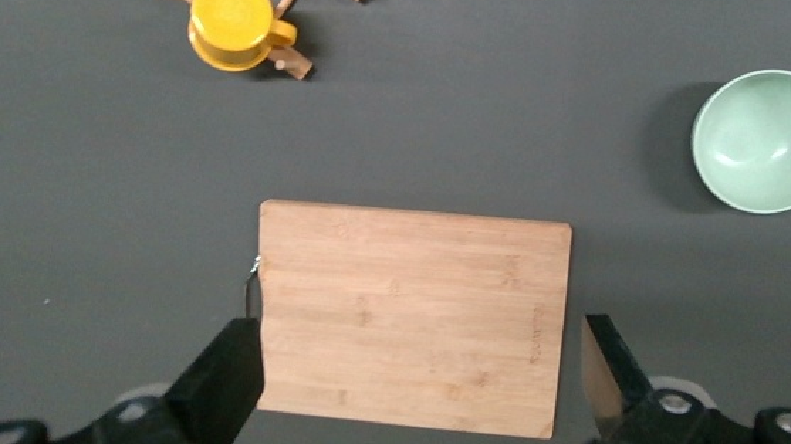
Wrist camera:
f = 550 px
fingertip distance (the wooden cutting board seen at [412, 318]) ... 45 cm
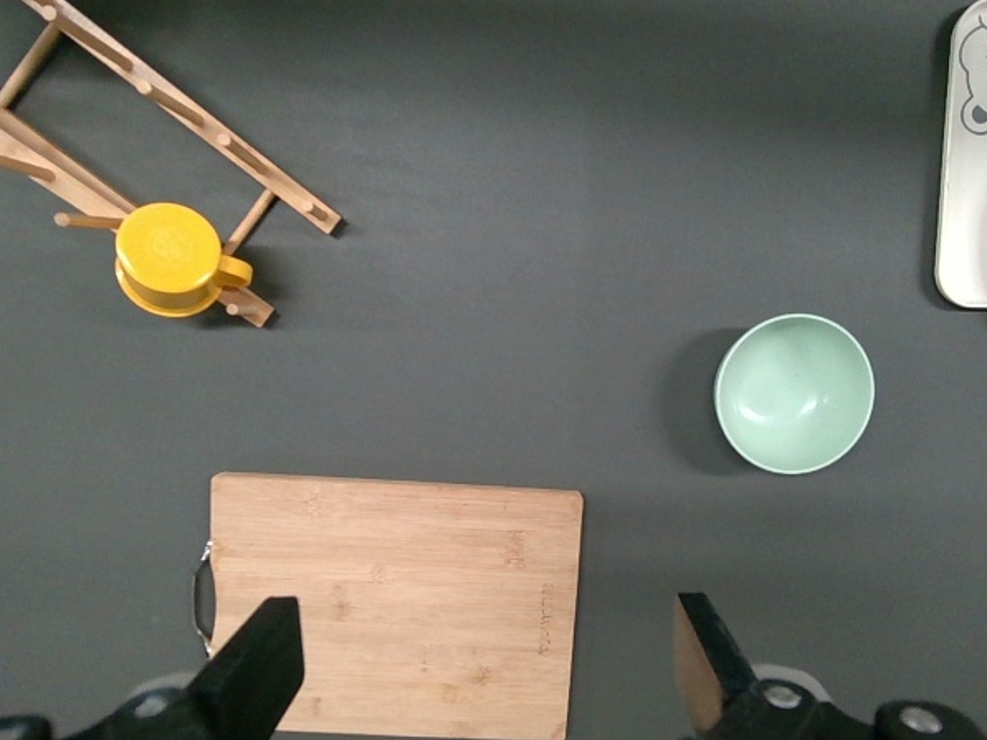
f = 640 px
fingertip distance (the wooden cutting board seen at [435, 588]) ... 44 cm
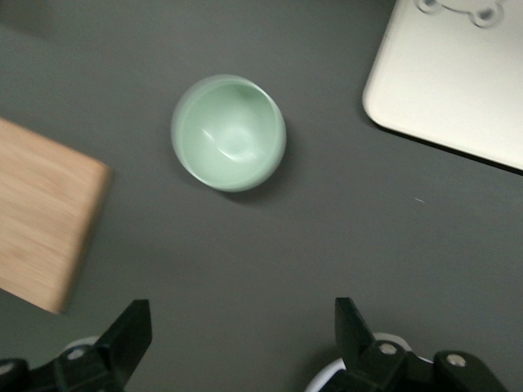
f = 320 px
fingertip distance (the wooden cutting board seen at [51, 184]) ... 44 cm
